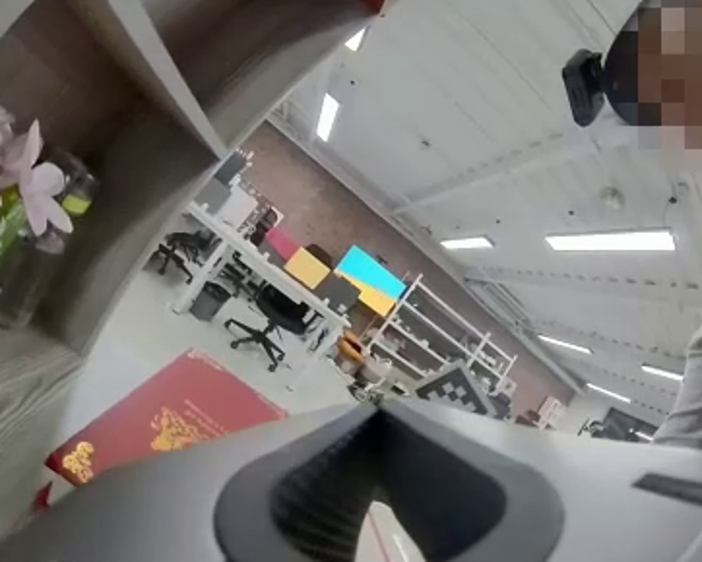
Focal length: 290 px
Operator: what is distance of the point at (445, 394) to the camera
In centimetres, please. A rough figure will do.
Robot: 28
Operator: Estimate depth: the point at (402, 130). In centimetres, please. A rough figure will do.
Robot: 282
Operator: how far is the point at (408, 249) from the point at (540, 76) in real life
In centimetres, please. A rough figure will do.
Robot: 340
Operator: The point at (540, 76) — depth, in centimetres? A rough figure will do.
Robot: 134
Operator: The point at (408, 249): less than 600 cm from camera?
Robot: yes
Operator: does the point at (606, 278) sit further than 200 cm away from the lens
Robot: yes
